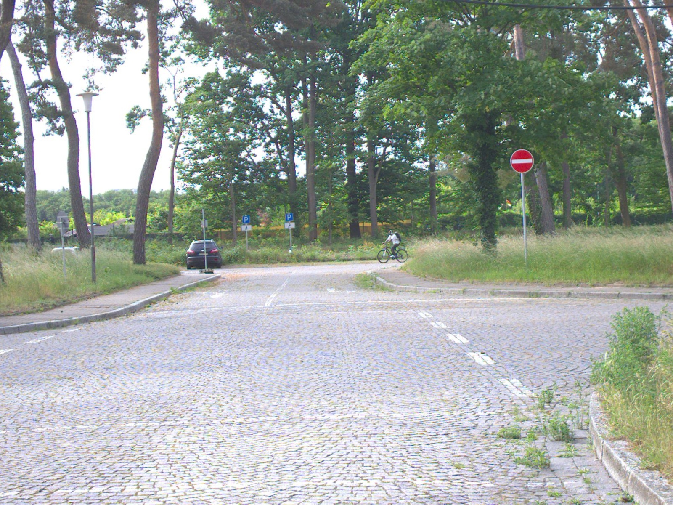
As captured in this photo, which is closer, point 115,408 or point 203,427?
point 203,427

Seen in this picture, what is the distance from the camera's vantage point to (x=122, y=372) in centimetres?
1635

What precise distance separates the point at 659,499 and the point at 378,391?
6004 millimetres

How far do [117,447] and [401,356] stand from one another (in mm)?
6885

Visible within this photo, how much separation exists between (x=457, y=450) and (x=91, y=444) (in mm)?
2799

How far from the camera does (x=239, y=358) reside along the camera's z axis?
17278mm

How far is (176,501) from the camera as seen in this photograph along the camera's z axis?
8.27 metres

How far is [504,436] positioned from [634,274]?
75.3 ft

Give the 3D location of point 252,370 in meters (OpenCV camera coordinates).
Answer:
(-0.91, 1.28, 15.65)

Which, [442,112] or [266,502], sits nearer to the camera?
[266,502]

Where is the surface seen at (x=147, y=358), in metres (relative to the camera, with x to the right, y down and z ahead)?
(-2.35, 1.31, 17.91)

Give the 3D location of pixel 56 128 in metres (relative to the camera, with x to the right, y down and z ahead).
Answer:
(-9.30, -4.09, 47.87)

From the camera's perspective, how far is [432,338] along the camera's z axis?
19674 mm

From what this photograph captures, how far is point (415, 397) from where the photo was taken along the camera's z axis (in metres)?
12.9

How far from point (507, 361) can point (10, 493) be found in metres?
8.24

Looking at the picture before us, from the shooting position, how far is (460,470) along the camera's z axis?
907 cm

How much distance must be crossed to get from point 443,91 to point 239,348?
24.8 metres

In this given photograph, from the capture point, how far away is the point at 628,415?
9291 millimetres

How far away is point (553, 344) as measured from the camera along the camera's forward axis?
18.0 meters

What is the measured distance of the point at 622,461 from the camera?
8.73 meters

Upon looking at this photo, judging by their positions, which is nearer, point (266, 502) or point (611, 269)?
point (266, 502)

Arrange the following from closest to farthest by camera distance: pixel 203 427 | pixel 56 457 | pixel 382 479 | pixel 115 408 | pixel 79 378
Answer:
pixel 382 479 → pixel 56 457 → pixel 203 427 → pixel 115 408 → pixel 79 378

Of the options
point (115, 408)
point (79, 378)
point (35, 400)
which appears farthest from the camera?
point (79, 378)
